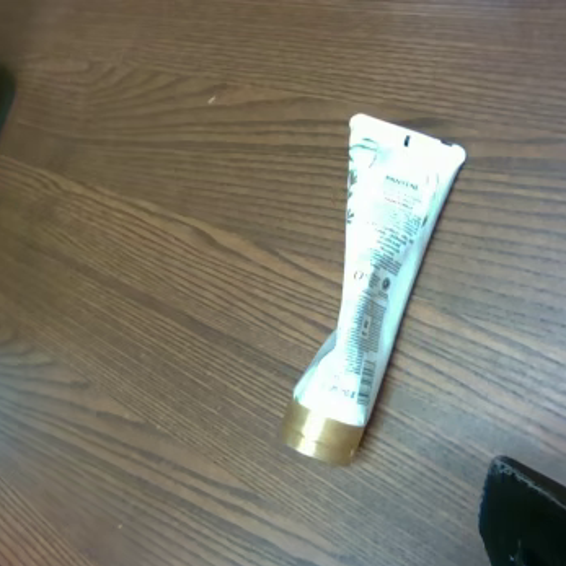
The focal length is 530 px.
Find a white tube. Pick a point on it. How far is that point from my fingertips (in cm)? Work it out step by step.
Where the fingertips would meet: pixel (220, 485), depth ~ 9.5 cm
White tube: pixel (406, 163), depth ~ 31.5 cm
Forward = object depth - fingertip depth = 31.5 - 9.5 = 22.0 cm
Right of the fingertips ~ 11.1 cm
Down from the fingertips ~ -11.1 cm
Total distance = sqrt(forward**2 + right**2 + down**2) = sqrt(22.0**2 + 11.1**2 + (-11.1)**2) = 27.0 cm
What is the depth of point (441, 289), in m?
0.329
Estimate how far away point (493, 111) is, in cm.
33.6
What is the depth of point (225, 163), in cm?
43.3
